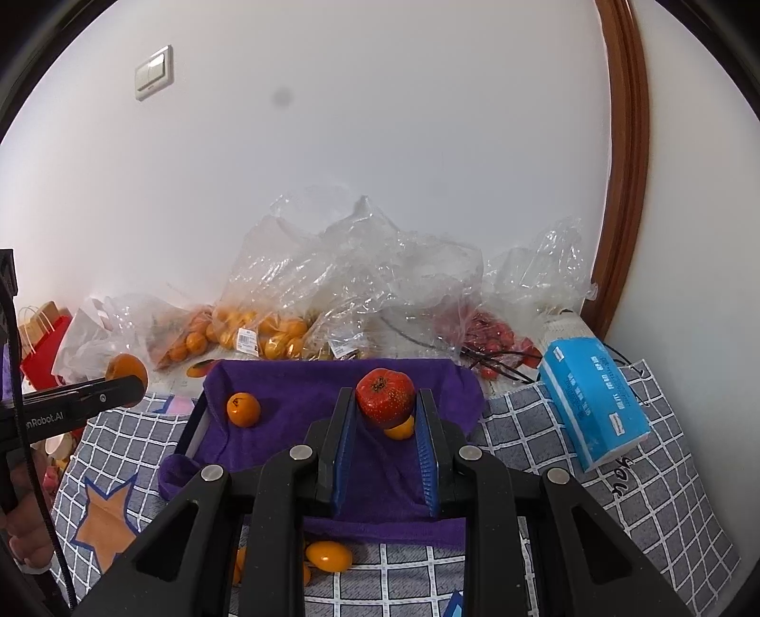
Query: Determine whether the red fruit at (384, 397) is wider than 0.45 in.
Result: Yes.
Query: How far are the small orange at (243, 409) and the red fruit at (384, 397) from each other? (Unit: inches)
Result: 10.5 in.
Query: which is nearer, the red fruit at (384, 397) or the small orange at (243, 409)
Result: The red fruit.
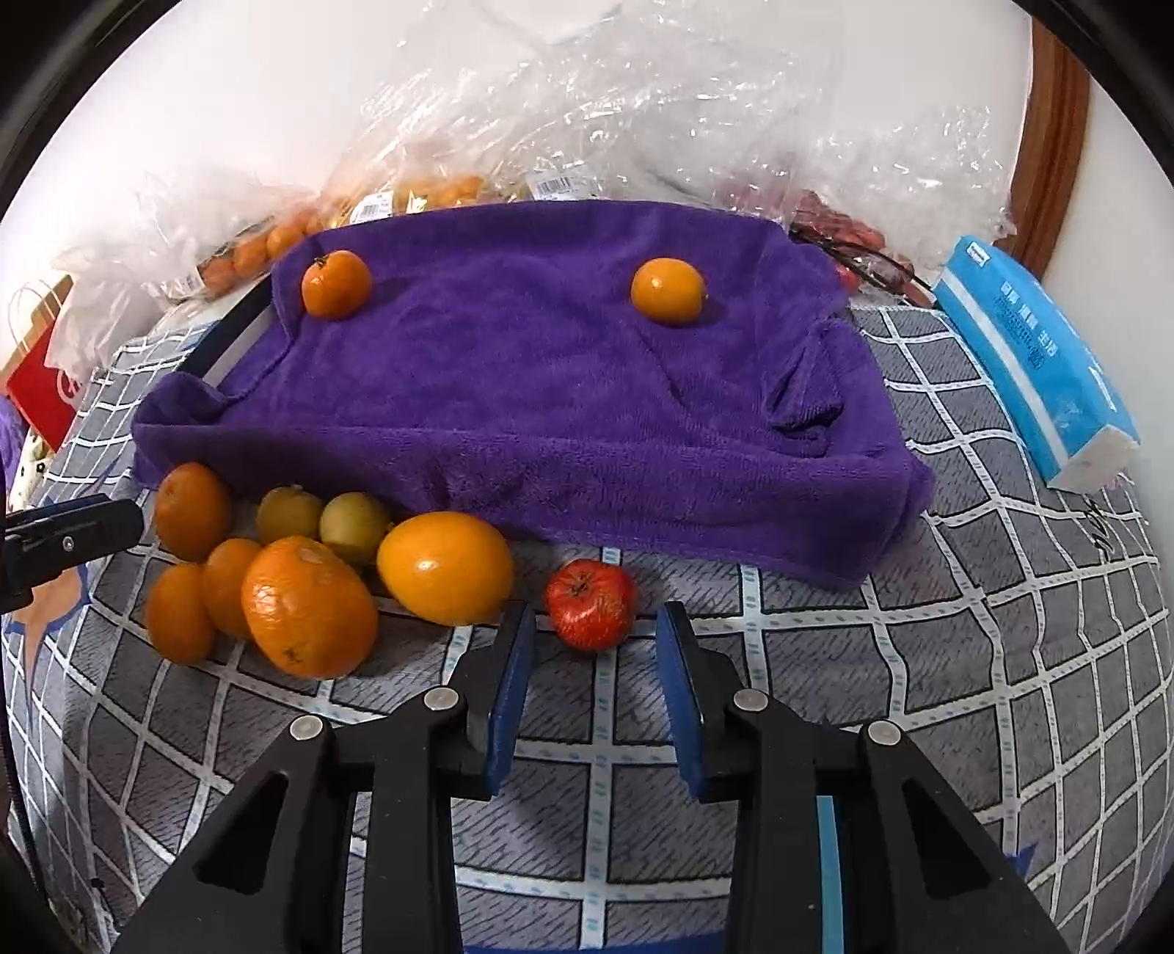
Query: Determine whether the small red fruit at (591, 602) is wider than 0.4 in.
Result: Yes.
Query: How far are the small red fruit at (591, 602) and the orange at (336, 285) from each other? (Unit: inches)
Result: 8.6 in.
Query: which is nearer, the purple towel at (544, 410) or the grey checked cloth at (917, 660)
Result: The grey checked cloth.
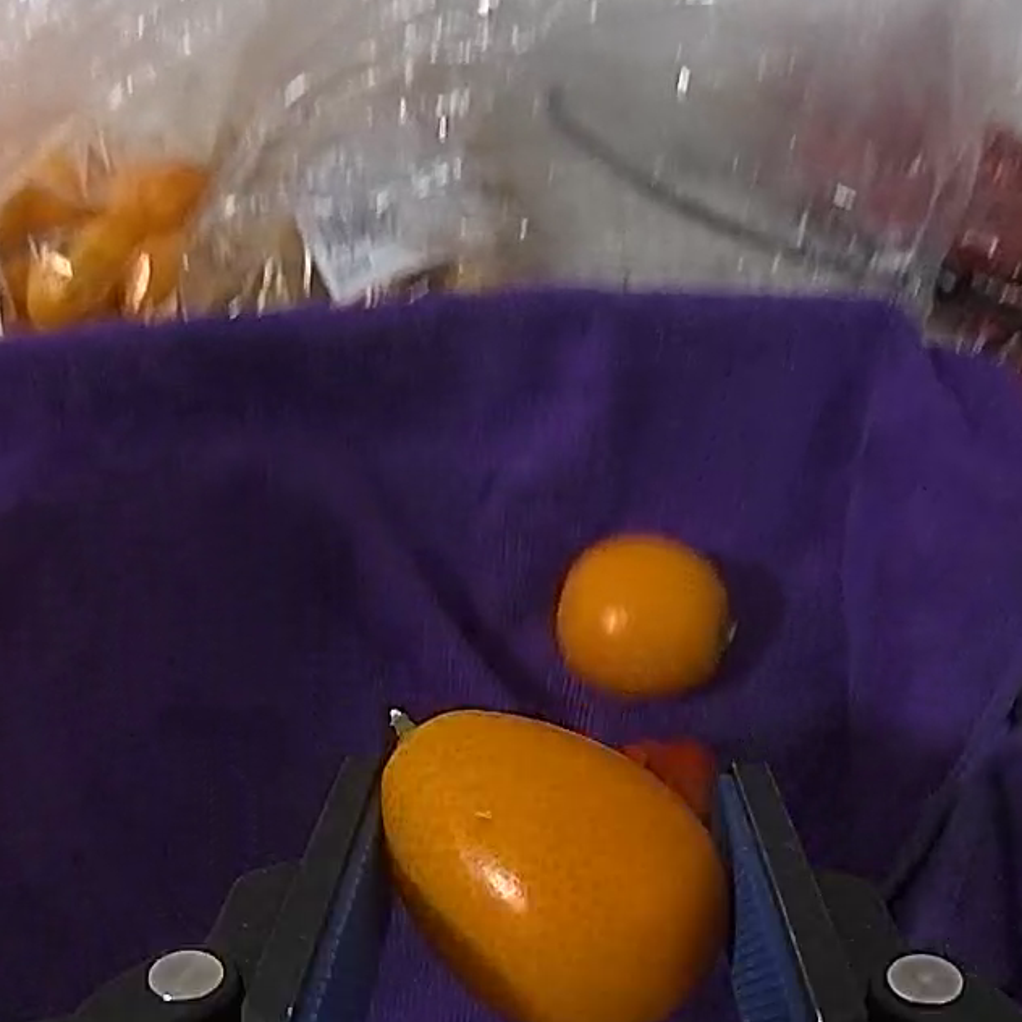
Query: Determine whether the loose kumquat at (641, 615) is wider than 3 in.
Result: No.
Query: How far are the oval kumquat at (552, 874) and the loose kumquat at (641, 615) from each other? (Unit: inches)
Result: 3.9 in.
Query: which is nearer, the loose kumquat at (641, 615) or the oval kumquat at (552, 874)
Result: The oval kumquat.
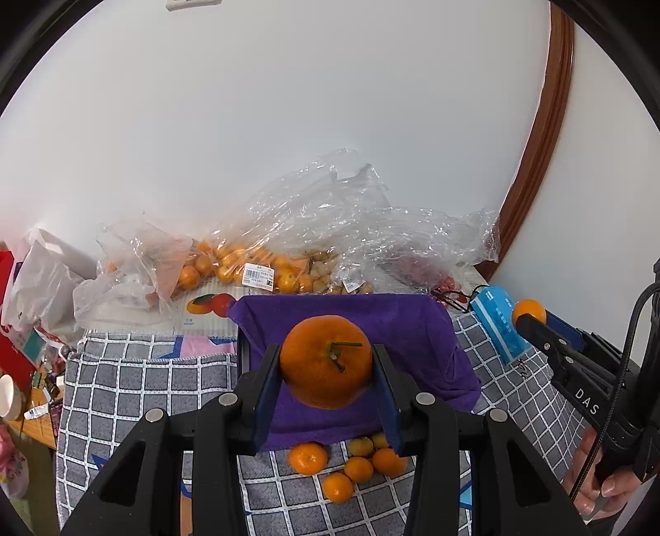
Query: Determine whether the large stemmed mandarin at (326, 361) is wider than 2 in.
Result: No.
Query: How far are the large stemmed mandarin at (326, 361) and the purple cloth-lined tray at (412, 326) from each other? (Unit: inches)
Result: 13.8 in.
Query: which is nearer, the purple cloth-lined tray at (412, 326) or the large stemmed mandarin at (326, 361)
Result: The large stemmed mandarin.
